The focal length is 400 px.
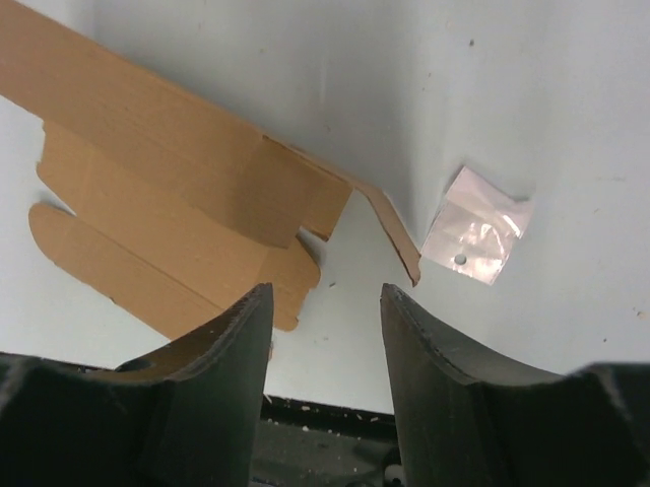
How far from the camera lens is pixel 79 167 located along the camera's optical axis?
1.093ft

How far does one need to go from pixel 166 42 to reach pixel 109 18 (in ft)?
0.175

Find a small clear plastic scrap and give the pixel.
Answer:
(475, 225)

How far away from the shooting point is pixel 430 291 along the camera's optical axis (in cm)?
27.2

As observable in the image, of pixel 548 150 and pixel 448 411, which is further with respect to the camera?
pixel 548 150

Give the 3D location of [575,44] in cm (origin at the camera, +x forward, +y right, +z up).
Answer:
(22.1, 13.8, 11.4)

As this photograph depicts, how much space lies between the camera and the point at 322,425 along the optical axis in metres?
0.316

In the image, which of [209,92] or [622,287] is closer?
[622,287]

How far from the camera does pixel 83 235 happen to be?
0.346 metres

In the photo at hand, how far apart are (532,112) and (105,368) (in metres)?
0.412

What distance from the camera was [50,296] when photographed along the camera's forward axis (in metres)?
0.375

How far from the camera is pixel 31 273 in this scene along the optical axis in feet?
1.231

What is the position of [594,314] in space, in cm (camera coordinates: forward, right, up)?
(24.5, 16.5, -4.2)

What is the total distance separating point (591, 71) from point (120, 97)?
0.846 ft

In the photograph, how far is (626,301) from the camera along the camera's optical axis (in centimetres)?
23.8

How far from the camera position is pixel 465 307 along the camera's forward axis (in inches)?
10.52

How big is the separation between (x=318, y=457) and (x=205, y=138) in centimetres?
26.2

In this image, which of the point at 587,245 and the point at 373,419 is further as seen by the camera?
the point at 373,419
